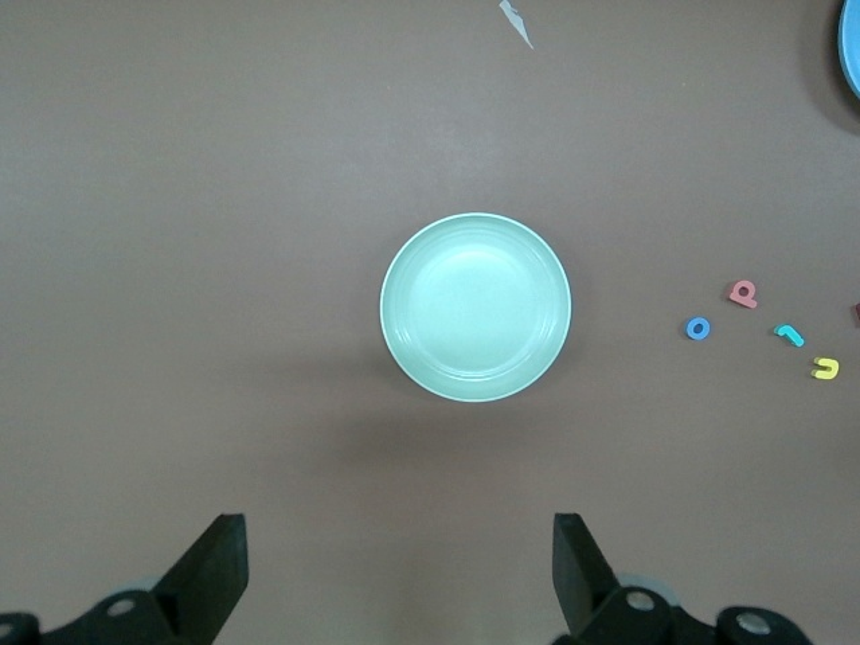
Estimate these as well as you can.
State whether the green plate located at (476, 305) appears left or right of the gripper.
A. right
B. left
A
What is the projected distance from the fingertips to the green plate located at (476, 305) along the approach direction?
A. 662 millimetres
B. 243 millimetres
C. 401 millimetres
C
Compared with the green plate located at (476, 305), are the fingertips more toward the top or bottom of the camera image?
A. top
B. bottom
B
